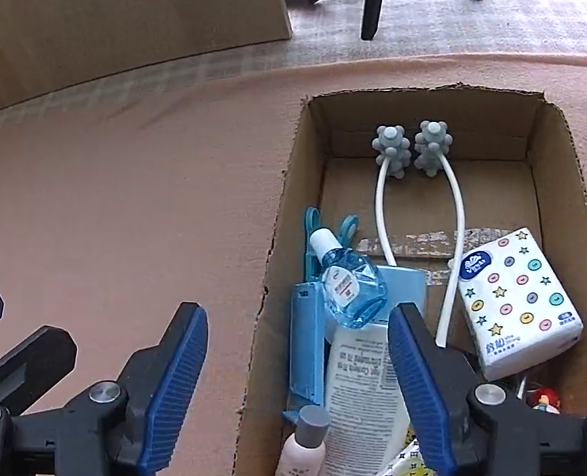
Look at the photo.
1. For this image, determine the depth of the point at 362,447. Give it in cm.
18.7cm
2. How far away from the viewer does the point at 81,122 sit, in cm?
41.7cm
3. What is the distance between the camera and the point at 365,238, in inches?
10.7in
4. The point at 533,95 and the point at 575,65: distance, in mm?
152mm
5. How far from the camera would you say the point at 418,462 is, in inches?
6.9in
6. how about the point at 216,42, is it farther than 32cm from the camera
Yes
